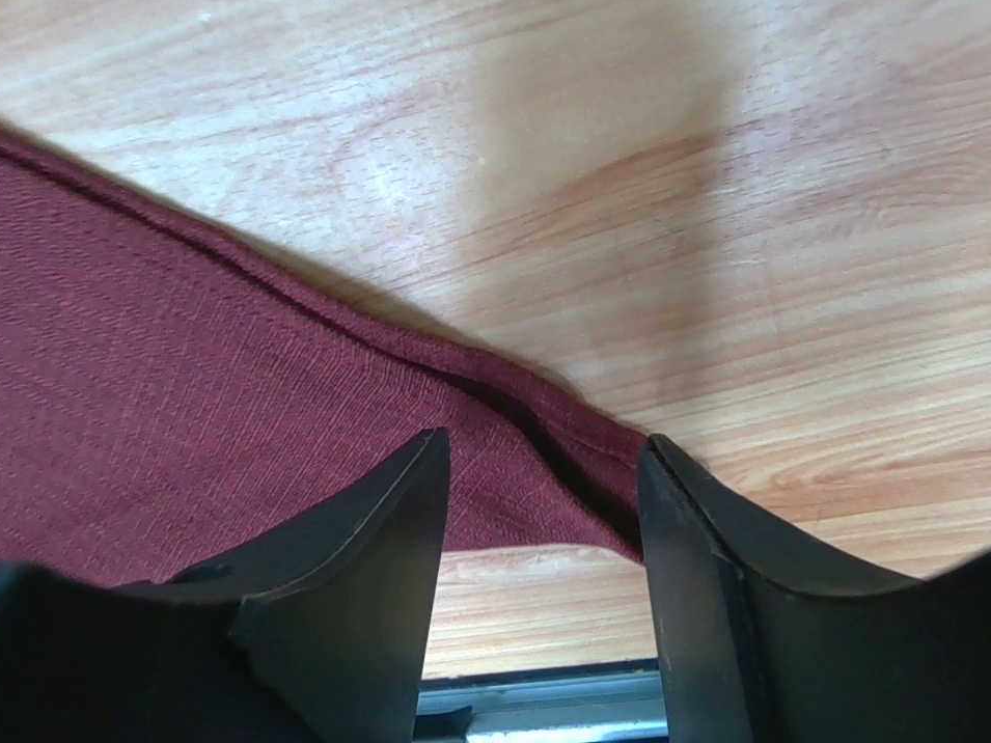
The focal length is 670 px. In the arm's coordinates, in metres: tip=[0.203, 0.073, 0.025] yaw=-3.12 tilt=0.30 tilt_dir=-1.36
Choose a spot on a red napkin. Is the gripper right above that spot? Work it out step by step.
Red napkin: at (147, 396)
Going straight down, the gripper lands at: (542, 414)
Error right in the image ~ -0.099 m
Error up in the image ~ 0.000 m
Image right, in the arm's axes = (cos(yaw), sin(yaw)) = (cos(-3.12), sin(-3.12)) = (-1.000, -0.022)
Image up, in the arm's axes = (-sin(yaw), cos(yaw)) = (0.022, -1.000)
Move = error right * image right + error up * image up = -0.099 * (-1.000, -0.022) + 0.000 * (0.022, -1.000) = (0.099, 0.002) m
Target = tip + move = (0.203, 0.073) + (0.099, 0.002) = (0.302, 0.075) m
Length of the move = sqrt(0.099**2 + 0.002**2) = 0.099 m
Lined up (within 0.02 m)? 0.099 >= 0.02, so no
